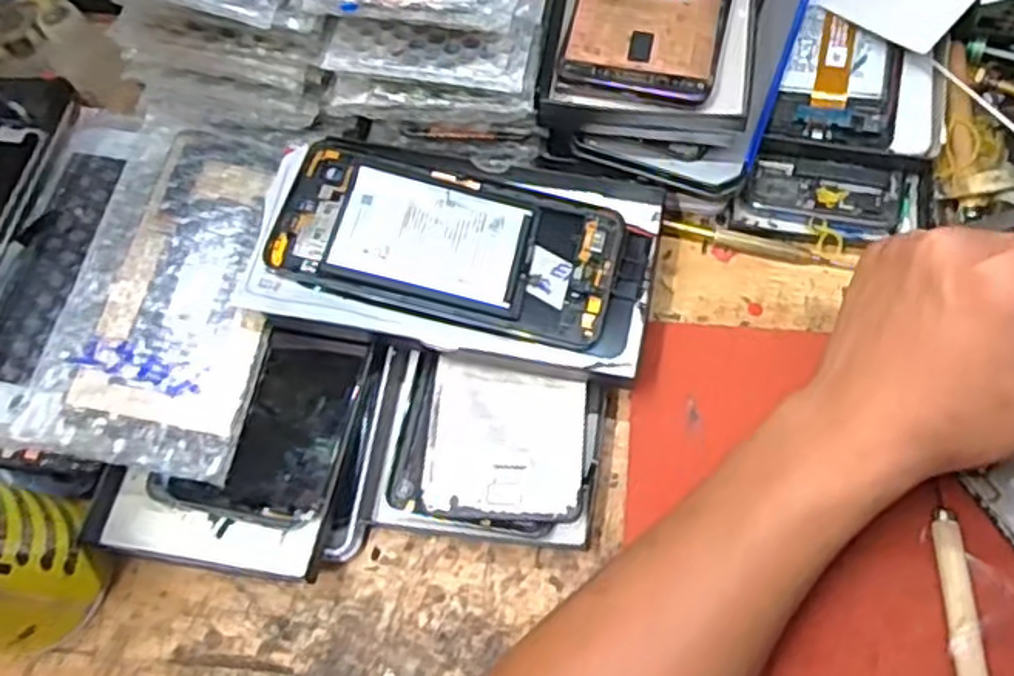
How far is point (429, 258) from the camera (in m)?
0.421
